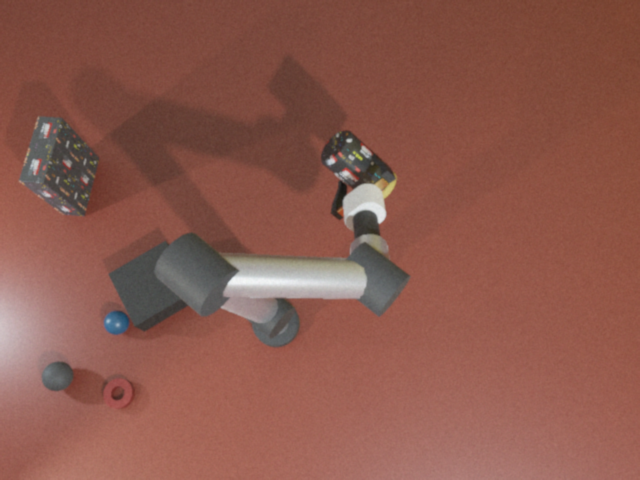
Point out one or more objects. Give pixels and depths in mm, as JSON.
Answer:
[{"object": "ball", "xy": [116, 322], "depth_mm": 1357}]

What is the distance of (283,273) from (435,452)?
657 mm

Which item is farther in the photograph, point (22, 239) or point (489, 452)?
point (22, 239)

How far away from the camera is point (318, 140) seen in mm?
1535

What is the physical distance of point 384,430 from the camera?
1293 mm

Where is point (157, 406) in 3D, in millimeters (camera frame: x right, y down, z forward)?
(-367, 376, 1343)

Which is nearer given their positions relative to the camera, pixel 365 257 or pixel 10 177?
pixel 365 257

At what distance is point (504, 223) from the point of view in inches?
56.20

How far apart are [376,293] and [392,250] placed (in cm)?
54.0

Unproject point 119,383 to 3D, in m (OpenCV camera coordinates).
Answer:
(-0.454, 0.325, 1.347)

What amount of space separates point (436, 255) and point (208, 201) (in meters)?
0.580

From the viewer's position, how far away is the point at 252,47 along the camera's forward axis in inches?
64.65

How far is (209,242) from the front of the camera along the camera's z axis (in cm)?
146.4

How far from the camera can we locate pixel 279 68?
1614 mm

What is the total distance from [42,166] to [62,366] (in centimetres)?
45.0

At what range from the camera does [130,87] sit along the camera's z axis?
1627 mm

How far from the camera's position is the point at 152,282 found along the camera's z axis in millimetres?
1369

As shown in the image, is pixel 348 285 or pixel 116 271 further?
pixel 116 271
